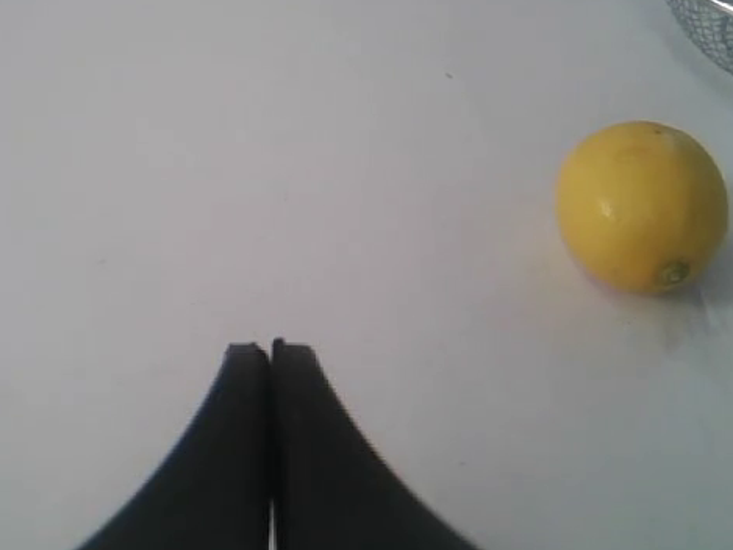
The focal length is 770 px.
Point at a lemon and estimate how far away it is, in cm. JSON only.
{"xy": [641, 191], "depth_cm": 25.3}
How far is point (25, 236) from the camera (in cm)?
33.5
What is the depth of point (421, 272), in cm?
29.9
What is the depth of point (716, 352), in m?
0.260
